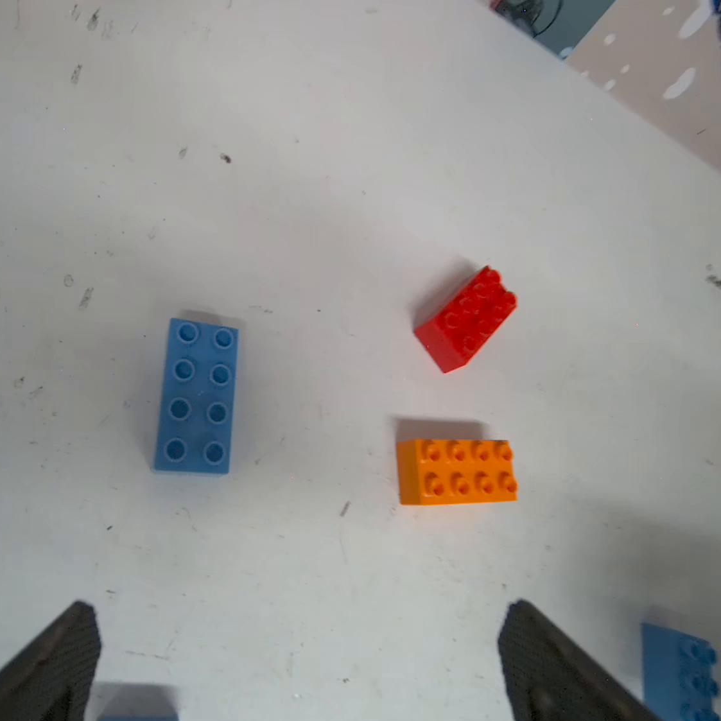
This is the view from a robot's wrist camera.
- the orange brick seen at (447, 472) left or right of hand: Right
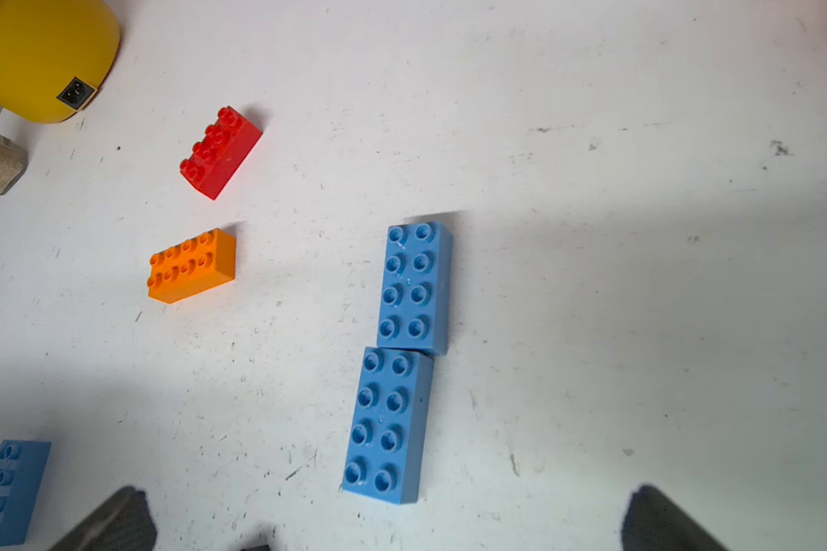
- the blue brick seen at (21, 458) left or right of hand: Left
